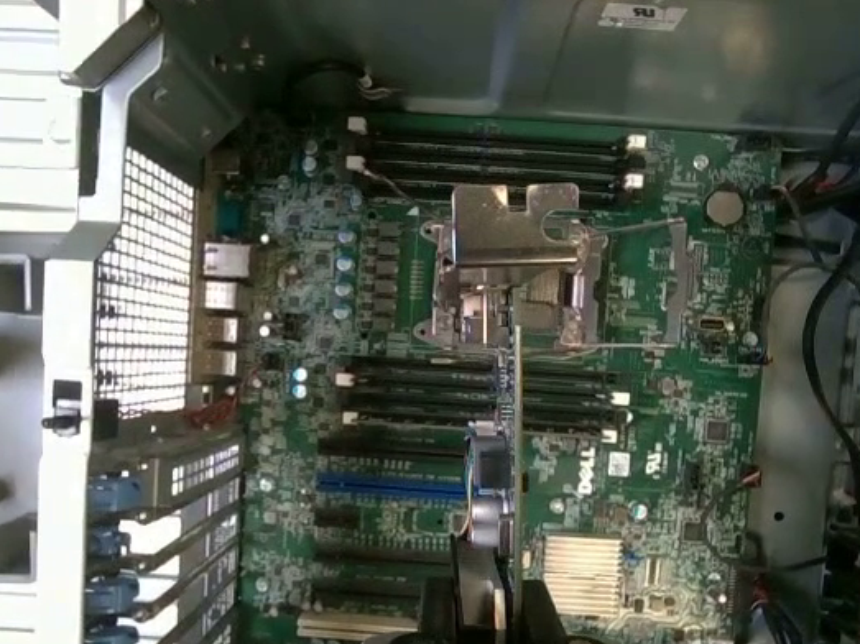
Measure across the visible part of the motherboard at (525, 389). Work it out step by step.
Real span: about 28.6 cm
Endpoints: (243, 384), (759, 394)
Apparent span = sqrt((759 - 243)^2 + (394 - 384)^2) = 516 px
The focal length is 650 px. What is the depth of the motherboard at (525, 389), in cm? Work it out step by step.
Distance = focal length * real span / apparent span = 650 * 28.6 / 516 = 36.0 cm
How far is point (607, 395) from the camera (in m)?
0.345
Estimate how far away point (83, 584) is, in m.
0.218
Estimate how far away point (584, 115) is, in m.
0.342
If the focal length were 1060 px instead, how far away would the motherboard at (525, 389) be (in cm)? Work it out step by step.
Distance = focal length * real span / apparent span = 1060 * 28.6 / 516 = 58.8 cm
